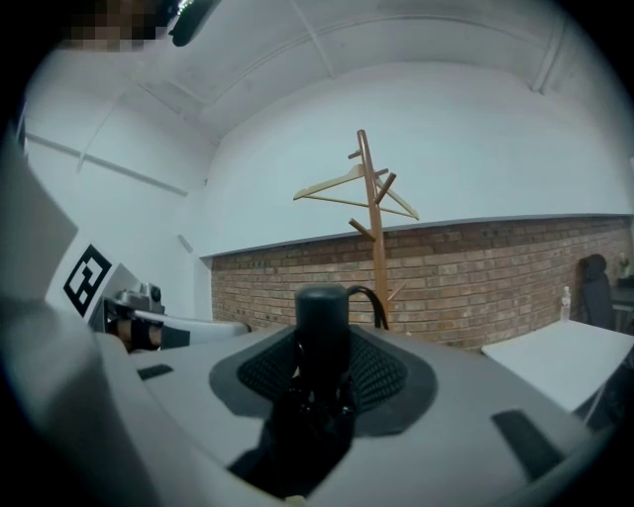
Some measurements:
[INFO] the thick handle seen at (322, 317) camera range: 95 mm
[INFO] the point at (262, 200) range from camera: 1035 mm
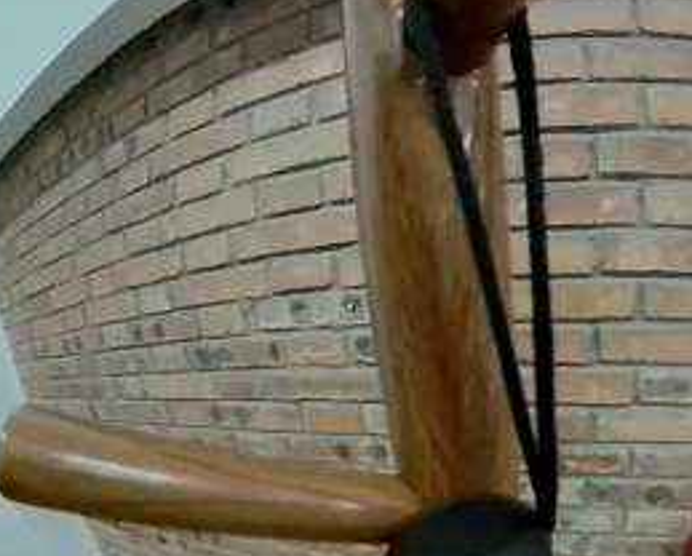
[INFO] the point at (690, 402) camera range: 376 mm
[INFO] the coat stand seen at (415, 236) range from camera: 92 mm
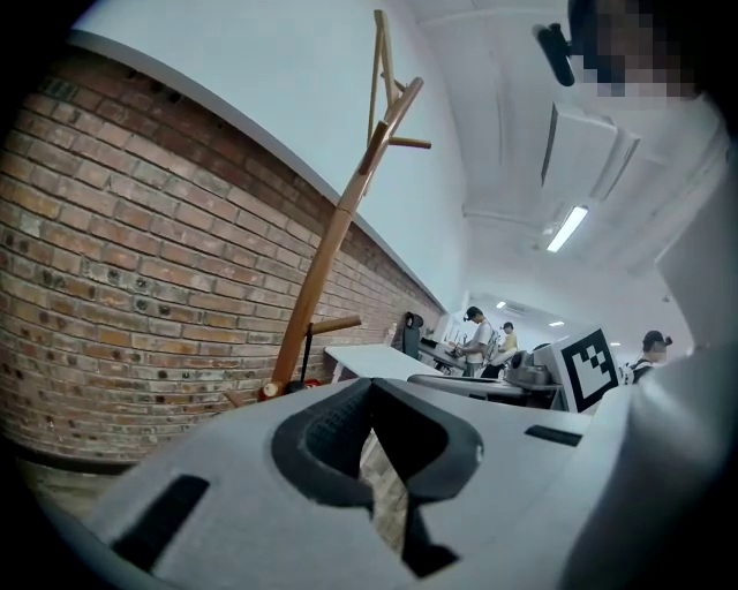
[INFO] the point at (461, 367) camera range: 2054 mm
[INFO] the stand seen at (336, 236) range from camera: 262 mm
